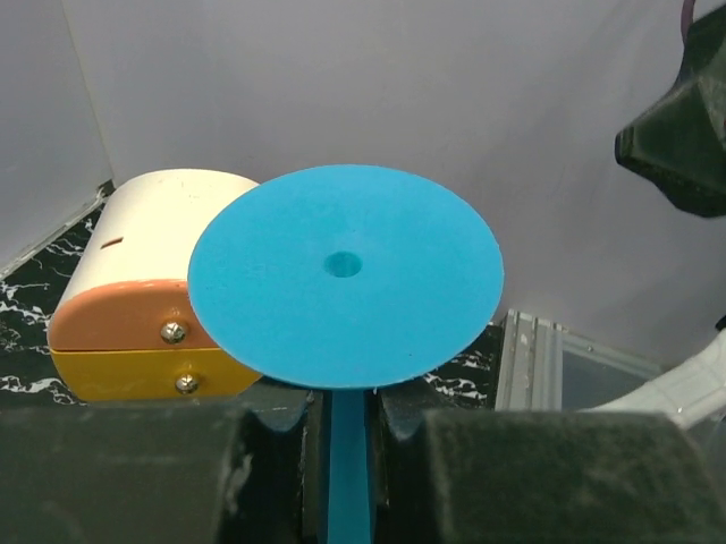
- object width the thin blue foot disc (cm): 7
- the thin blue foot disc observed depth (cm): 11
